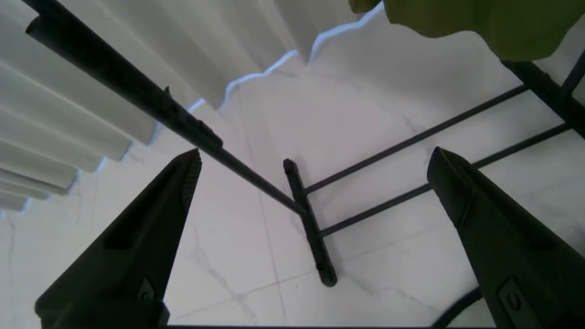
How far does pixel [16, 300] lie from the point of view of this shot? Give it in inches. 50.9in.
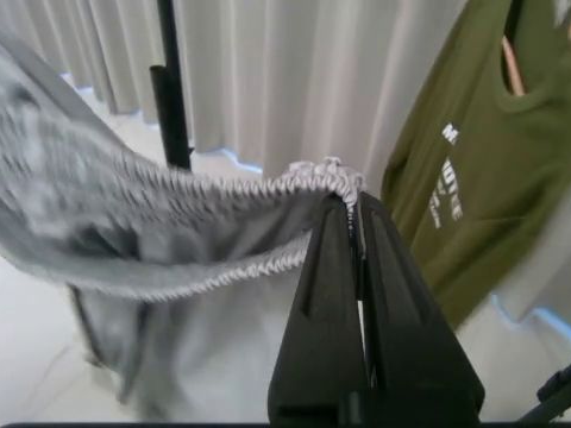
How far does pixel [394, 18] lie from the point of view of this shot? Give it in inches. 38.2in.
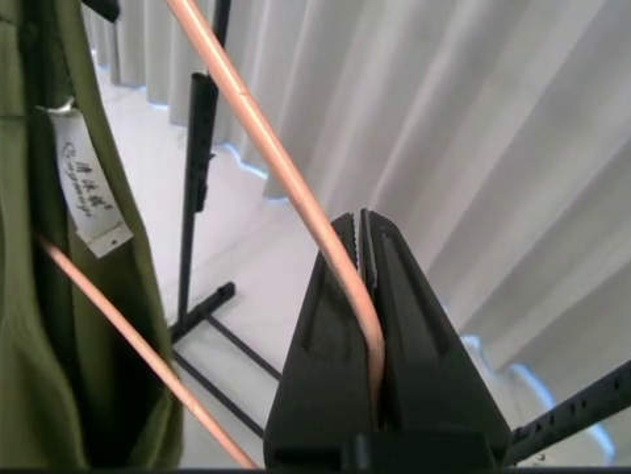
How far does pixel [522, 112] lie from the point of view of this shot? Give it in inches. 39.2in.
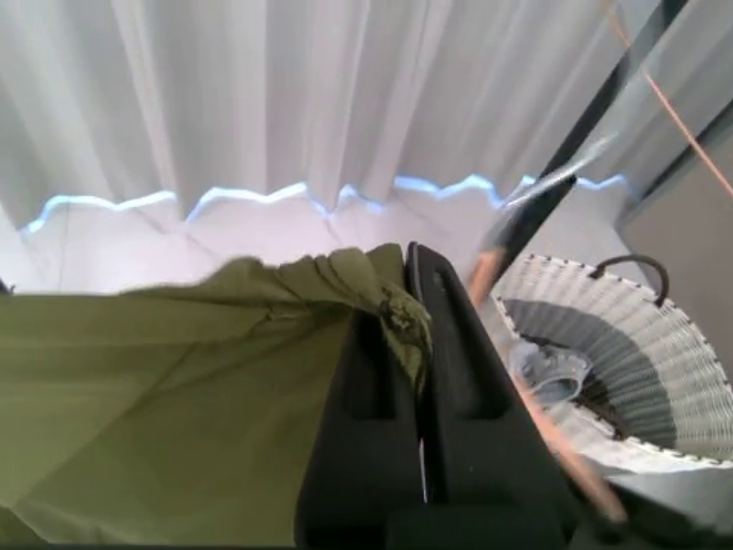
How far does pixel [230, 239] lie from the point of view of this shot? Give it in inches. 55.4in.
